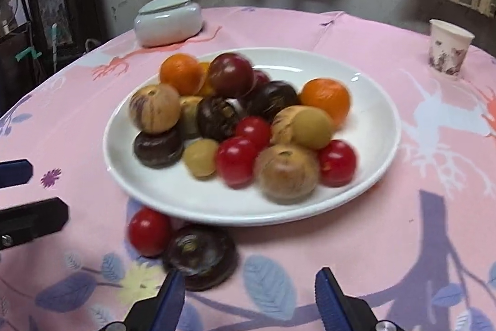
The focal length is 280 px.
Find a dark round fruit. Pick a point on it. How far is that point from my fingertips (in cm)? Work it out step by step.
Where the fingertips would meet: at (253, 281), depth ≈ 12.9 cm
Dark round fruit: at (201, 256), depth ≈ 15.2 cm
Forward = object depth - fingertip depth = 15.2 - 12.9 = 2.3 cm
Right of the fingertips ≈ -2.8 cm
Down from the fingertips ≈ -0.8 cm
Distance = √(forward² + right² + down²) = √(2.3² + (-2.8)² + (-0.8)²) = 3.7 cm
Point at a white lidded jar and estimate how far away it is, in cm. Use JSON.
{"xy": [168, 19], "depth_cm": 41.6}
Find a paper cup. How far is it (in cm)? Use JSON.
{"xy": [449, 46], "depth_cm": 28.2}
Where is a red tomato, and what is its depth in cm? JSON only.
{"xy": [150, 230], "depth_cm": 16.0}
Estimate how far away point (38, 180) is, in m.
0.234
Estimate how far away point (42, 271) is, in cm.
16.8
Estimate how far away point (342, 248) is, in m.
0.170
